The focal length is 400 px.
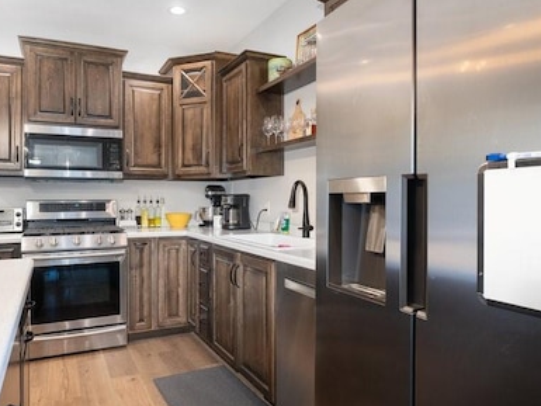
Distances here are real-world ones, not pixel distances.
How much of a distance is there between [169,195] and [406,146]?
127 inches

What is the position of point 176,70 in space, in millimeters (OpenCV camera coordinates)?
(-881, -1224, 3574)

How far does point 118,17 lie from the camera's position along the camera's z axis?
3247 millimetres

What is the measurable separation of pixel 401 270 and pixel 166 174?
2.93 metres

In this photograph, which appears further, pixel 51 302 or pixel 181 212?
pixel 181 212

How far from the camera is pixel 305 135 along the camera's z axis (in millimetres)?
2564

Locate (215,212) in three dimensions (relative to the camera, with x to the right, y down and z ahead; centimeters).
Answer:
(-53, 9, 369)

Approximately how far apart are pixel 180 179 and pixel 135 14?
1489 millimetres

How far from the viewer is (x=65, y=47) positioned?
10.2 feet

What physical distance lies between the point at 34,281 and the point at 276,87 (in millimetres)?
2308

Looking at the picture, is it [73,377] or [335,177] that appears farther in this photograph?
[73,377]

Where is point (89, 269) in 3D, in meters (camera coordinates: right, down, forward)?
(-1.44, 0.52, 3.01)

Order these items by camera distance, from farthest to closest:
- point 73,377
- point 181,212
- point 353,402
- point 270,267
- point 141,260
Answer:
1. point 181,212
2. point 141,260
3. point 73,377
4. point 270,267
5. point 353,402

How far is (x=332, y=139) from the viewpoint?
53.8 inches

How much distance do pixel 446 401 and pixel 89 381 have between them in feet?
7.62

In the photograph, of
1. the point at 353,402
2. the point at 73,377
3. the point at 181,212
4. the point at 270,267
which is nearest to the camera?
the point at 353,402

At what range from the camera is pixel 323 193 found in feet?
4.59

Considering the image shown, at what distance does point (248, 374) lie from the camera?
8.00 feet

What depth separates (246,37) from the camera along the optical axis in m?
3.72

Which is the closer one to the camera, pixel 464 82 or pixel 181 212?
pixel 464 82

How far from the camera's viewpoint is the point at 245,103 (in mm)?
3071

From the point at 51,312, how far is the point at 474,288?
292 cm

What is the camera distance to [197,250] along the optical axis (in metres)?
3.27
